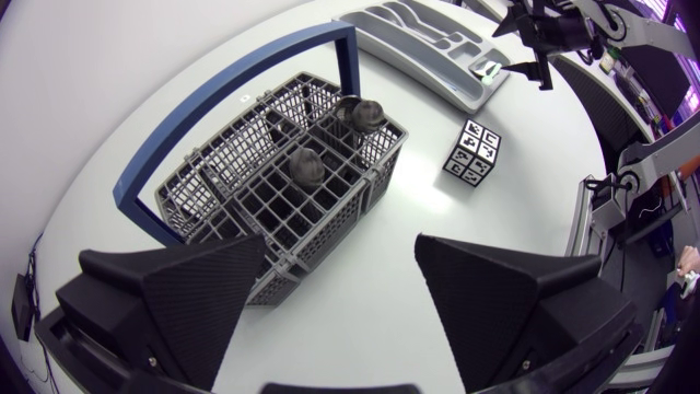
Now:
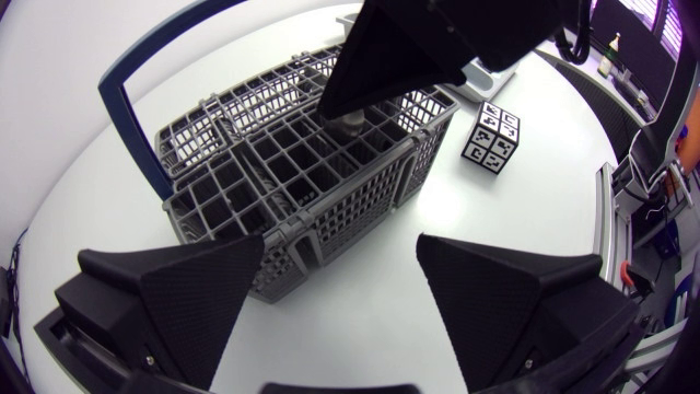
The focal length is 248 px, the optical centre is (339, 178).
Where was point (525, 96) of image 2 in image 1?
[515, 104]
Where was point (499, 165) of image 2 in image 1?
[476, 180]
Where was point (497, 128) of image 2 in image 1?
[475, 149]
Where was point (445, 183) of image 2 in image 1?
[424, 196]
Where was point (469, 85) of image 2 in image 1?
[457, 96]
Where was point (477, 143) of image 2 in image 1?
[456, 161]
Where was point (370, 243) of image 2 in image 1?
[354, 250]
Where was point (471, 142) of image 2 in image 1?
[452, 159]
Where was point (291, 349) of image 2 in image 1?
[290, 336]
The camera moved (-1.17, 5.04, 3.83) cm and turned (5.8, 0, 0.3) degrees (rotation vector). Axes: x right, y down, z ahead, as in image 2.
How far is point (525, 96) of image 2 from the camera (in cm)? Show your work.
Match in image 1: (515, 104)
Lens distortion: too large to triangulate
Estimated depth ≈ 39.6 cm
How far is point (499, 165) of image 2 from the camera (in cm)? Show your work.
Match in image 1: (476, 180)
Lens distortion: too large to triangulate
Estimated depth ≈ 27.1 cm
